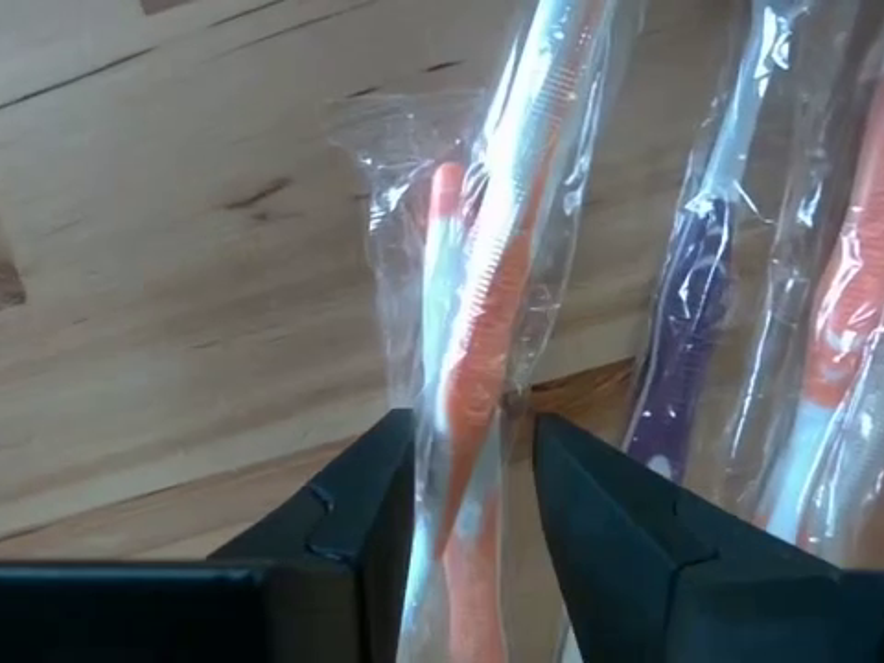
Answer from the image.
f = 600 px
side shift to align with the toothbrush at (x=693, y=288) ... 0.041 m right
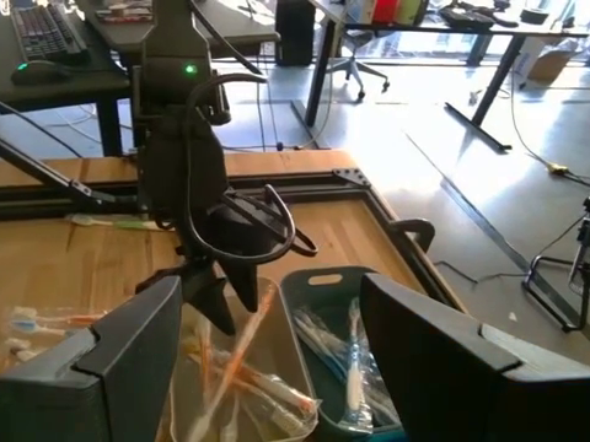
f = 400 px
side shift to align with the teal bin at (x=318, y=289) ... 0.093 m right
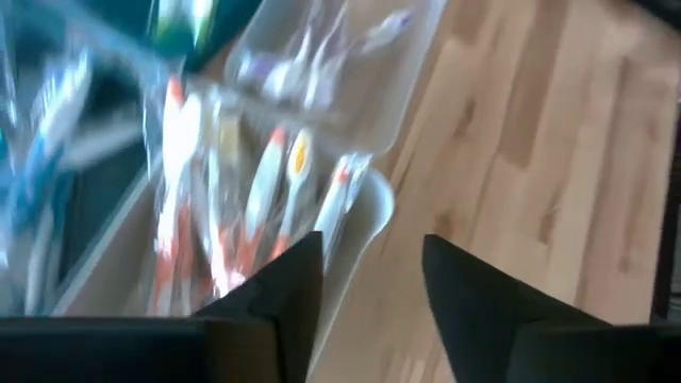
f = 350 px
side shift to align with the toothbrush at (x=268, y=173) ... 0.054 m left
